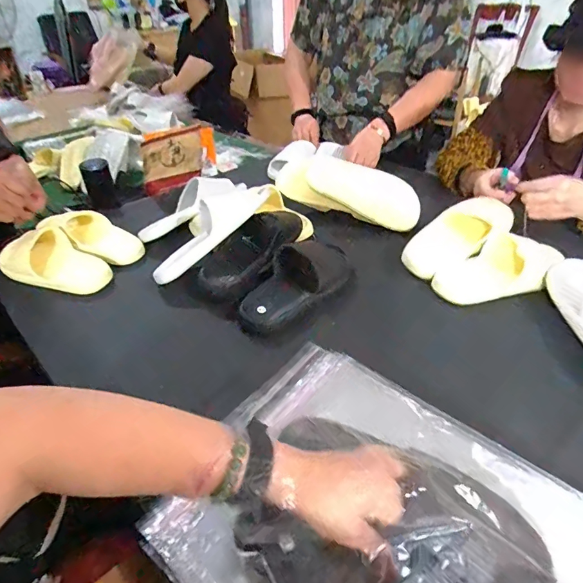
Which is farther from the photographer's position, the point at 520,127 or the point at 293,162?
the point at 520,127

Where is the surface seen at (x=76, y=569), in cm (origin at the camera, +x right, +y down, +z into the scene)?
(-33.4, 43.1, 67.4)

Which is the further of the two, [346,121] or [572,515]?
[346,121]

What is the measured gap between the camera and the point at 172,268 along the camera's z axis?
0.761 m

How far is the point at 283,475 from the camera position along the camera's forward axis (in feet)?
1.144

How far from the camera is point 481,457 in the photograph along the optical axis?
45.4 cm

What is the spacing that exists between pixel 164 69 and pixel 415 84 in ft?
6.515

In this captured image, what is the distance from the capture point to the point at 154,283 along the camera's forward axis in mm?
758

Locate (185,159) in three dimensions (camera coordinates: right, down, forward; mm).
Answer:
(-273, -339, 1122)

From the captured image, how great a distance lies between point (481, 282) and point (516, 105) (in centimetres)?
58.6

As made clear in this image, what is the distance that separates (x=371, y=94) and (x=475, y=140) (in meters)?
0.293

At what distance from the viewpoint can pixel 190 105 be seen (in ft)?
6.286

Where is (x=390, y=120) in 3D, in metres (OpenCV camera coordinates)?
(0.237, -0.411, 1.057)

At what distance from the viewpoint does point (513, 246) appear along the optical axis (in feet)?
2.515

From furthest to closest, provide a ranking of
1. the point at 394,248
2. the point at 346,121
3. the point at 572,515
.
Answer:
the point at 346,121, the point at 394,248, the point at 572,515

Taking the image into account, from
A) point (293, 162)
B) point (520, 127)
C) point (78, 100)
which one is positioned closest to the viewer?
point (293, 162)

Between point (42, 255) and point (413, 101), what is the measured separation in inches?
35.45

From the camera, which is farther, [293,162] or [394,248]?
[293,162]

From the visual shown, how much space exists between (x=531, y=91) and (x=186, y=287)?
93.6 cm

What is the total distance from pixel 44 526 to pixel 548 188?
99.0 centimetres

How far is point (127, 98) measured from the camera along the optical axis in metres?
1.803

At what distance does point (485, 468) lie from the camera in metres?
0.445

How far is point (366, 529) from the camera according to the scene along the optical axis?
1.176 ft
